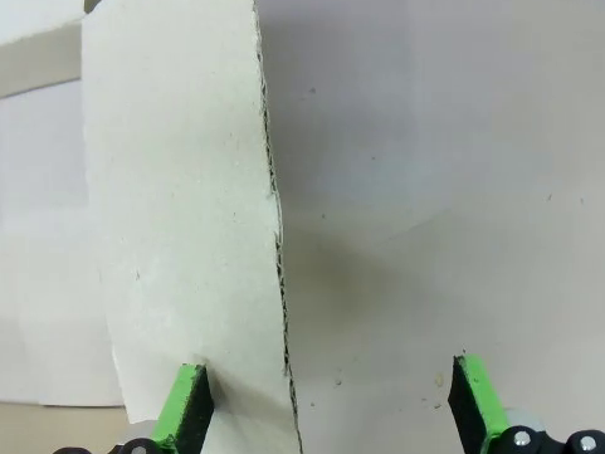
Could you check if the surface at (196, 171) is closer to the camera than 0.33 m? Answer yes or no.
yes
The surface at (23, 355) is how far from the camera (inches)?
11.9 in
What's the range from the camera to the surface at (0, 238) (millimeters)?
295 mm
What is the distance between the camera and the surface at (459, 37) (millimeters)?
297 mm
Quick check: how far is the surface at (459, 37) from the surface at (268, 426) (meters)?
0.287 m
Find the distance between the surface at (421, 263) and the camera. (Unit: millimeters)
309 mm
